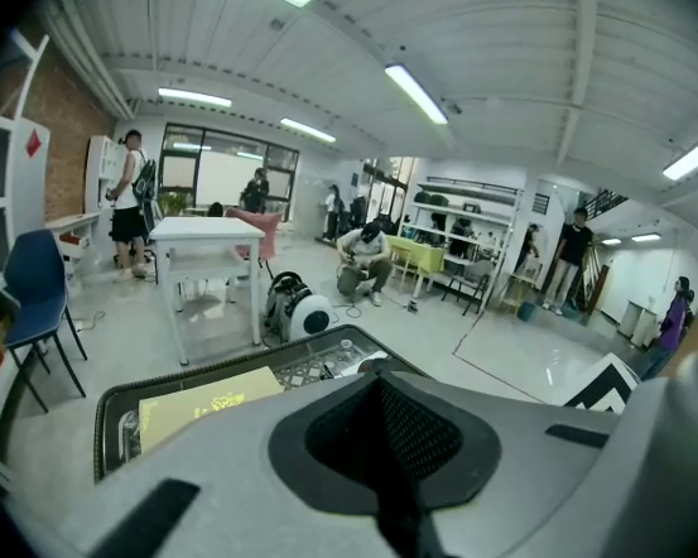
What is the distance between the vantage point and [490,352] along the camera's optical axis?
1.531m

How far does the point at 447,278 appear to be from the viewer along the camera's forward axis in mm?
2937

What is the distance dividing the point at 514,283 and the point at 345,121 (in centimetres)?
457.3

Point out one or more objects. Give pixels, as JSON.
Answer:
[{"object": "yellow box", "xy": [207, 405]}]

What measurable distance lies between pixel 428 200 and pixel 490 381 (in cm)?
310.5

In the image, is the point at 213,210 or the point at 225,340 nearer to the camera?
the point at 225,340

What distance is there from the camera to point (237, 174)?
4.079 meters

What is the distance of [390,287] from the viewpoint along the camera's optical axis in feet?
9.318

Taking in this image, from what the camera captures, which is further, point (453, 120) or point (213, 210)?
point (213, 210)

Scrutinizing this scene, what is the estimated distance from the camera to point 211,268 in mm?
968

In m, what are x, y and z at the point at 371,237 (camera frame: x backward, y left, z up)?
(-1.952, -0.234, 0.431)

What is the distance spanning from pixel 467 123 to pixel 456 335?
3.170m

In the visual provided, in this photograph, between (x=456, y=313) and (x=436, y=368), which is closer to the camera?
(x=436, y=368)

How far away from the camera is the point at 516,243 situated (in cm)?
242.4

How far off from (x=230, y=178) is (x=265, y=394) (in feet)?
17.583

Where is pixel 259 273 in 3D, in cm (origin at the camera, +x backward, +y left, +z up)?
(-252.6, 122.9, 7.7)

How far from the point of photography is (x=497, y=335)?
6.112ft

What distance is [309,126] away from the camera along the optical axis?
3092 millimetres
